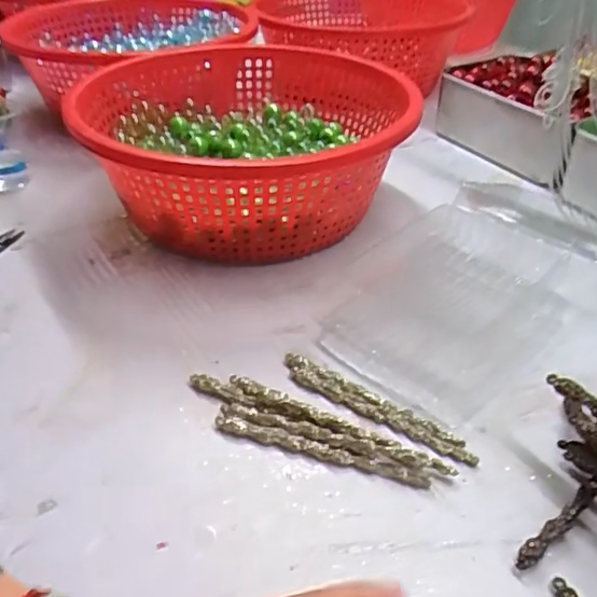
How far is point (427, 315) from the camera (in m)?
0.52
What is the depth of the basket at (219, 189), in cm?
69.1
